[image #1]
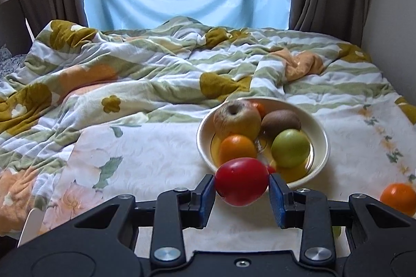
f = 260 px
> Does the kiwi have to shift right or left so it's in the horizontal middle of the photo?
Left.
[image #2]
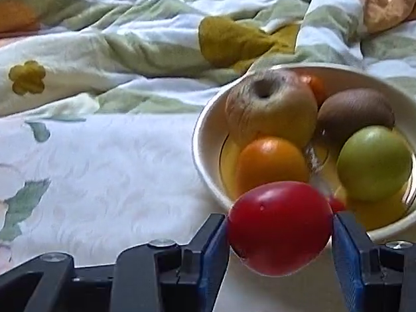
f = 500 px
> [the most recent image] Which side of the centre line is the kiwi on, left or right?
Right.
